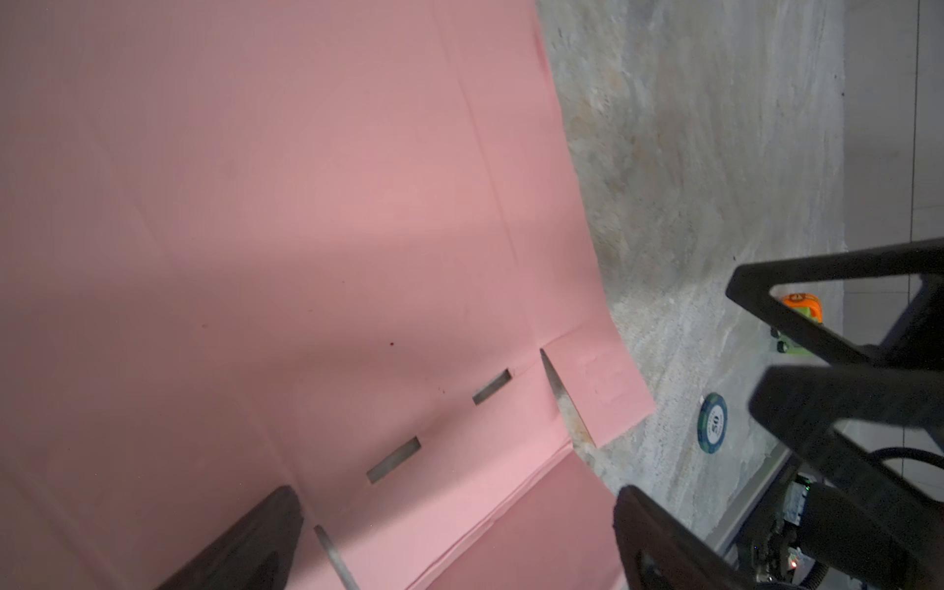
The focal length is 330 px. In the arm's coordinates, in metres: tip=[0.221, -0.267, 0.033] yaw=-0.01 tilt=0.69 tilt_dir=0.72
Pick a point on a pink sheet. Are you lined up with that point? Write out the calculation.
Pink sheet: at (306, 204)
Spot straight below the gripper: (411, 465)
Gap right in the picture ≈ -0.034 m
Gap up in the picture ≈ 0.081 m
Picture right, in the arm's axes = (cos(yaw), sin(yaw)) = (cos(-0.01), sin(-0.01)) = (1.000, -0.010)
Picture up, in the arm's axes = (-sin(yaw), cos(yaw)) = (0.010, 1.000)
Move = gap right × picture right + gap up × picture up = -0.034 × (1.000, -0.010) + 0.081 × (0.010, 1.000) = (-0.033, 0.081) m
Target = tip + move = (0.221, -0.267) + (-0.033, 0.081) = (0.188, -0.186) m
Length of the move = √((-0.033)² + 0.081²) = 0.087 m
Lined up (within 0.02 m)? 0.087 ≥ 0.02, so no
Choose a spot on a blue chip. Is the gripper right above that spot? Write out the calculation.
Blue chip: at (712, 424)
Spot straight below the gripper: (411, 465)
Gap right in the picture ≈ 0.234 m
Gap up in the picture ≈ -0.028 m (measured parallel to the ground, though from here the point appears above the landing spot)
Picture right, in the arm's axes = (cos(yaw), sin(yaw)) = (cos(-0.01), sin(-0.01)) = (1.000, -0.010)
Picture up, in the arm's axes = (-sin(yaw), cos(yaw)) = (0.010, 1.000)
Move = gap right × picture right + gap up × picture up = 0.234 × (1.000, -0.010) + (-0.028) × (0.010, 1.000) = (0.234, -0.030) m
Target = tip + move = (0.221, -0.267) + (0.234, -0.030) = (0.455, -0.297) m
Length of the move = √(0.234² + (-0.030)²) = 0.236 m
Lined up (within 0.02 m)? 0.236 ≥ 0.02, so no
